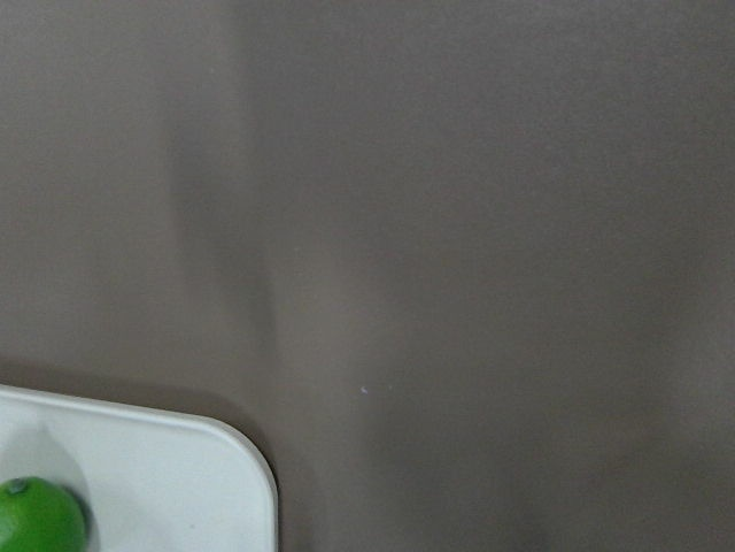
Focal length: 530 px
[request] i need the depth for the spot at pixel x=360, y=193
Answer in a sentence.
[reply] Looking through the camera, the spot at pixel x=360, y=193 is about 200 millimetres away.
[request] i need the depth for the spot at pixel x=288, y=69
Answer in a sentence.
[reply] Looking through the camera, the spot at pixel x=288, y=69 is about 198 millimetres away.
[request] i need the depth for the spot at pixel x=90, y=340
Answer in a sentence.
[reply] Looking through the camera, the spot at pixel x=90, y=340 is about 248 millimetres away.
[request] i need the depth for the spot at pixel x=102, y=444
Answer in a sentence.
[reply] Looking through the camera, the spot at pixel x=102, y=444 is about 255 millimetres away.
[request] i need the depth for the spot at pixel x=496, y=236
Answer in a sentence.
[reply] Looking through the camera, the spot at pixel x=496, y=236 is about 190 millimetres away.
